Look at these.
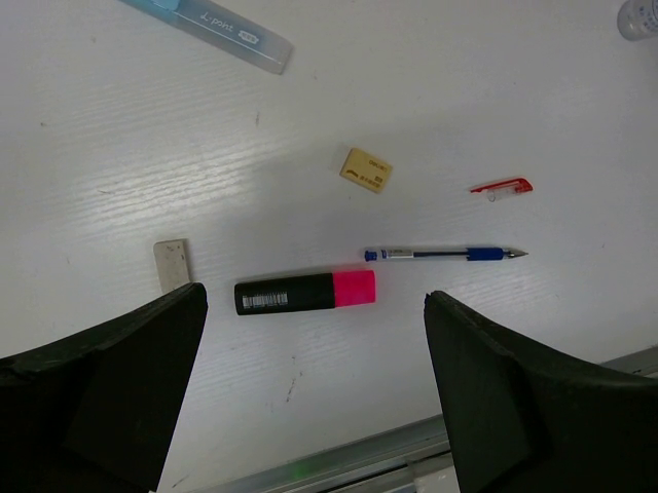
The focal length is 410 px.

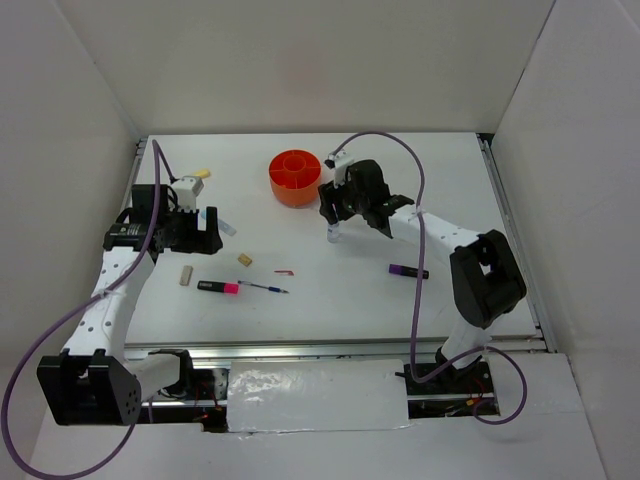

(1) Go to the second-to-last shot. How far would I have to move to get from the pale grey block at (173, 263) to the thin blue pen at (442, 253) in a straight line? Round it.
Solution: 20 cm
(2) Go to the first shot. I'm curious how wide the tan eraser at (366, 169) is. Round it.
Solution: 2 cm
